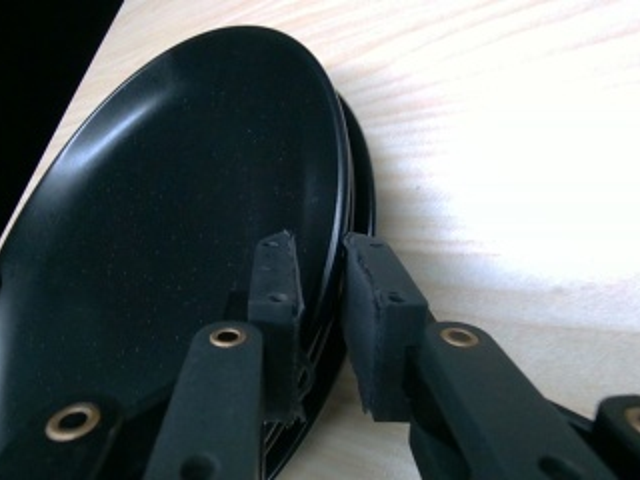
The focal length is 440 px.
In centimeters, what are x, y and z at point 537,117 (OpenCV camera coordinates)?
(7.0, -4.0, 14.7)

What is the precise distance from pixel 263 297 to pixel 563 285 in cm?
8.9

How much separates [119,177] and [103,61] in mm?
247

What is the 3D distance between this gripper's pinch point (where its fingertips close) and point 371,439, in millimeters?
59

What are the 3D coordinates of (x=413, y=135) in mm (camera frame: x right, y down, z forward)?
(35, -40, 170)

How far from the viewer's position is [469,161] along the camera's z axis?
15.3 cm

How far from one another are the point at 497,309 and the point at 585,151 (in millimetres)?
54

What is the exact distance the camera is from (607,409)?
2.35 inches

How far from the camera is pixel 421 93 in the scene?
0.177 m

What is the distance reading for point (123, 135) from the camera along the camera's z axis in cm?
22.9

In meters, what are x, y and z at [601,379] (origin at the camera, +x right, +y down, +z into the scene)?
(0.067, 0.033, 0.110)

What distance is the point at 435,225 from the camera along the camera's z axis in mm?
150

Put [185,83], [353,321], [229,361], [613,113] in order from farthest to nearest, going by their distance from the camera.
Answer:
1. [185,83]
2. [613,113]
3. [353,321]
4. [229,361]

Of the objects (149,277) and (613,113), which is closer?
(613,113)

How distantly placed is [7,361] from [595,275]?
0.235 m

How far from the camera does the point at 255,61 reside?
182 mm

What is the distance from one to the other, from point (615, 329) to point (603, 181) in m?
0.042

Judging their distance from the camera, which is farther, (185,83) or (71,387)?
(185,83)

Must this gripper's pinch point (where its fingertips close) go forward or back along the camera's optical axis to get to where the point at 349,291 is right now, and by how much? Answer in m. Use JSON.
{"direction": "back", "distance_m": 0.020}

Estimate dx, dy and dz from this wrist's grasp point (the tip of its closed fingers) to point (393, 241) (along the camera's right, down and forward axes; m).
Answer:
(0.027, -0.006, 0.043)

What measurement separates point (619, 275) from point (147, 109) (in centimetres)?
21.5

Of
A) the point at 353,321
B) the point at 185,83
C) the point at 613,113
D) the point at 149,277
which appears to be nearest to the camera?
the point at 353,321

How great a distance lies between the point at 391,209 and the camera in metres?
0.162

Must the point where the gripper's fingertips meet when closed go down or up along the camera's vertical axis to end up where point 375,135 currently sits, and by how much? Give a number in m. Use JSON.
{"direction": "up", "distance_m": 0.049}

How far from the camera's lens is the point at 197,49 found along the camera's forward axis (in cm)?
20.3

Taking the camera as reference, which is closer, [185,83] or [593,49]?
[593,49]

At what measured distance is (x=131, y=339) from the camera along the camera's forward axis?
0.597 feet
